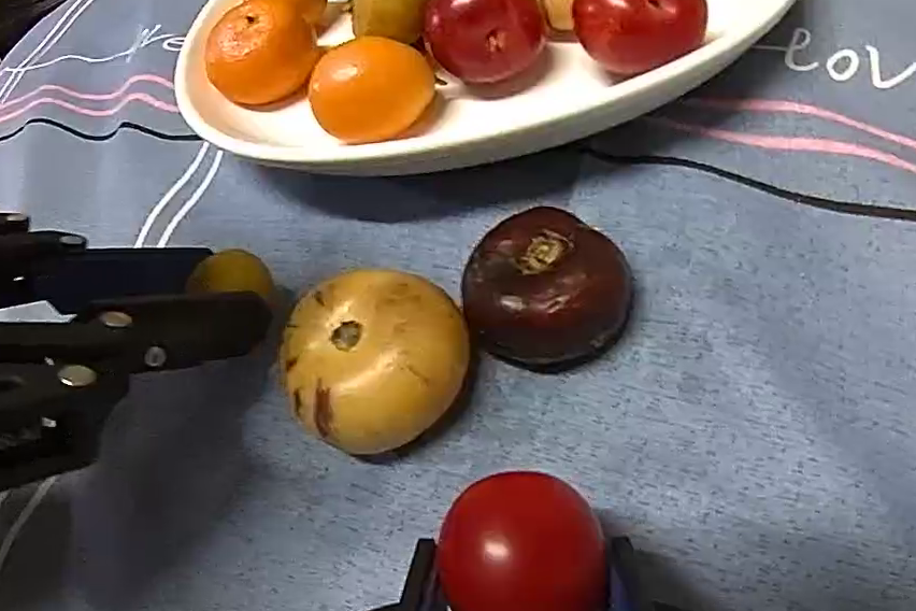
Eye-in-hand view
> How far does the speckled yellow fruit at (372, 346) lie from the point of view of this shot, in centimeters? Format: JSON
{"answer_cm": 13.9}
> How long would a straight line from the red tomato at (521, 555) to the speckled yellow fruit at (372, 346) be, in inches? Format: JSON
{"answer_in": 2.4}
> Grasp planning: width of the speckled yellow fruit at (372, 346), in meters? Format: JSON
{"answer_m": 0.043}
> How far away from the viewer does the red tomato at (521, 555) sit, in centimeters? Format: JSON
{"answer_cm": 10.2}
